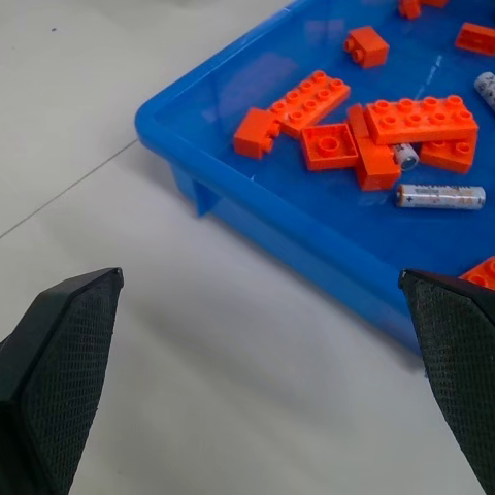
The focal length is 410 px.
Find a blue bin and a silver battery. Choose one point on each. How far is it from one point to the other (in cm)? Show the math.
Blue bin: at (258, 203), depth: about 17.9 cm
Silver battery: at (406, 157), depth: about 24.4 cm
Difference in the image plane: about 10.2 cm
Depth difference = 24.4 - 17.9 = 6.5 cm
Distance = sqrt(difference in the image plane^2 + depth difference^2) = sqrt(10.2^2 + 6.5^2) = 12.1 cm
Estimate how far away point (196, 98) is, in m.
0.23
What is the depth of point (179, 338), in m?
0.21
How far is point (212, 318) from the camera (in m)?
0.22
